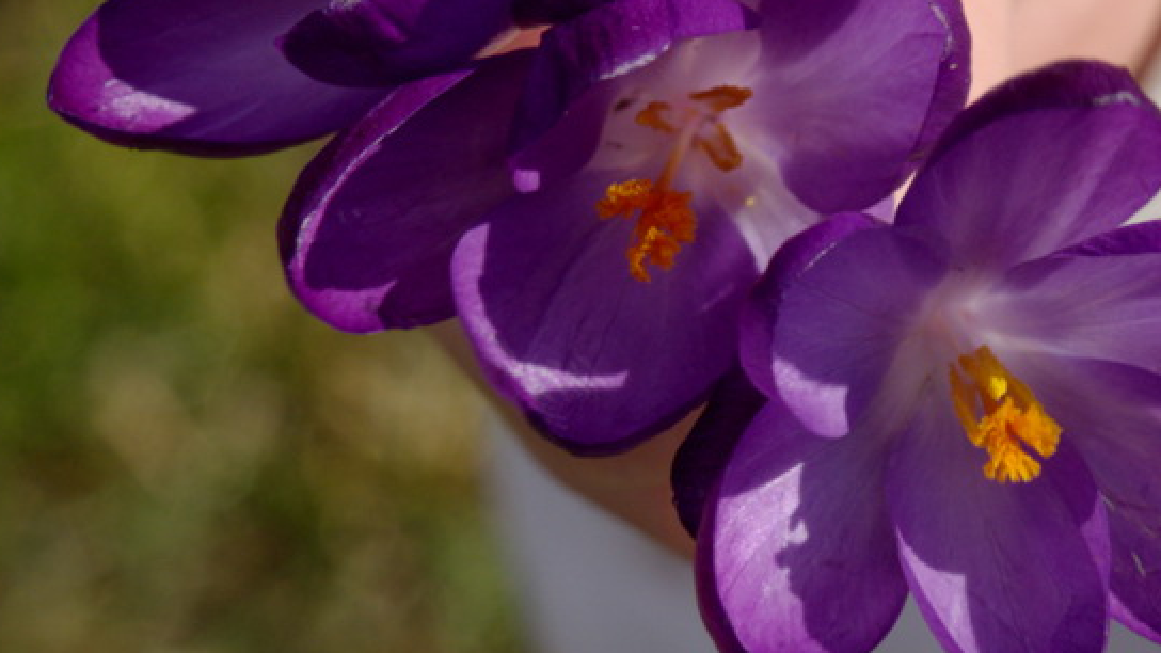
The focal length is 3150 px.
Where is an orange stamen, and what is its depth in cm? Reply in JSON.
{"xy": [660, 193], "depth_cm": 23.5}
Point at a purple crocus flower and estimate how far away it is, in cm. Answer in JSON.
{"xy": [666, 99], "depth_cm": 24.1}
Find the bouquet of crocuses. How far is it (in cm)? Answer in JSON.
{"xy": [711, 141], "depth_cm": 24.1}
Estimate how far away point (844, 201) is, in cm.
23.3
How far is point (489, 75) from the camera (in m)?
0.232
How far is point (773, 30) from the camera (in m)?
0.235
